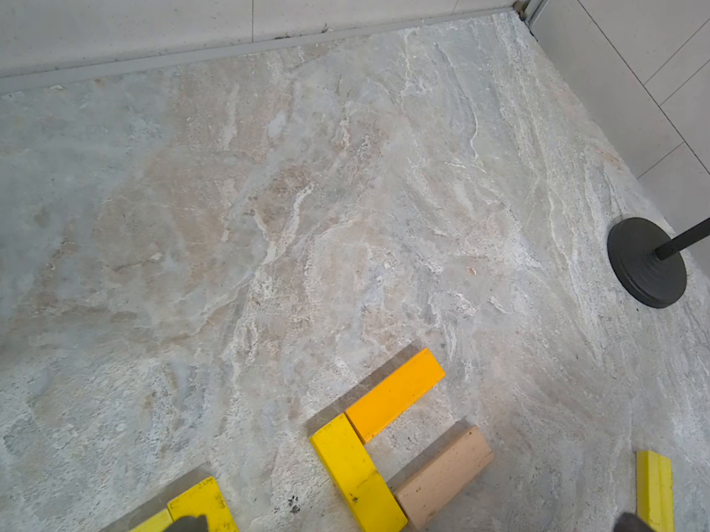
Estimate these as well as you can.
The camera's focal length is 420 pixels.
[request] distance from camera to the yellow block located at [348, 463]?
[reply] About 12.1 in.
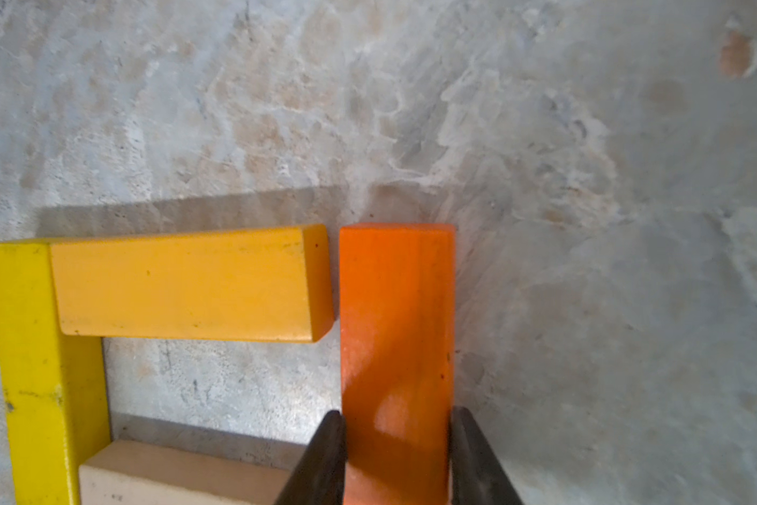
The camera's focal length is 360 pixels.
[request] distance from camera to the tan block located at [142, 482]?
[reply] About 4.6 in.
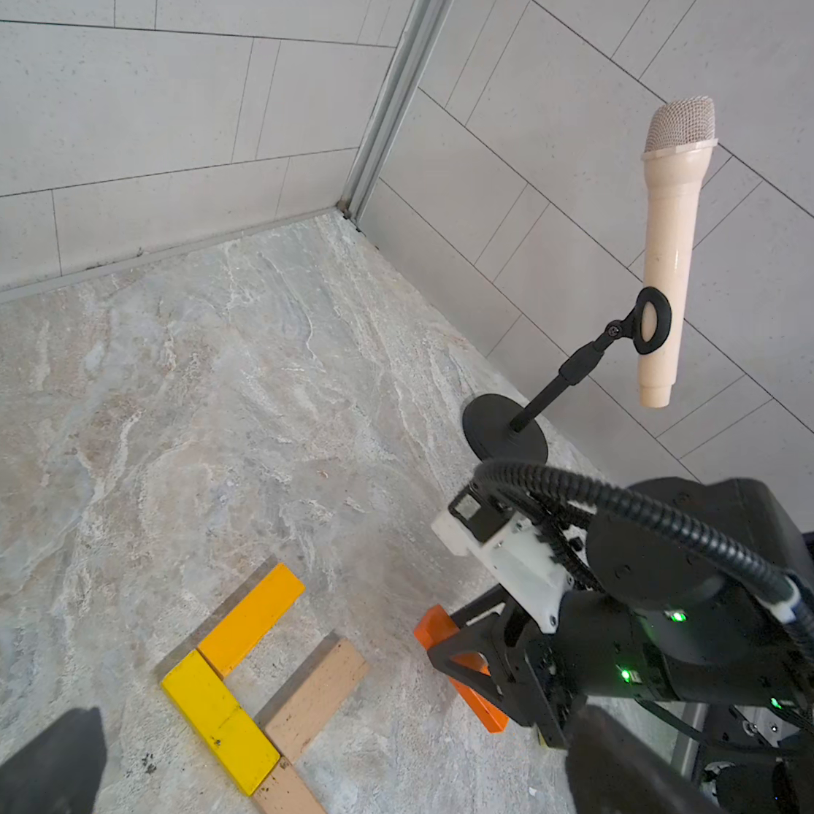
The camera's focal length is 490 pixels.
[request] distance from camera to the yellow block located at [221, 723]?
[reply] About 12.8 in.
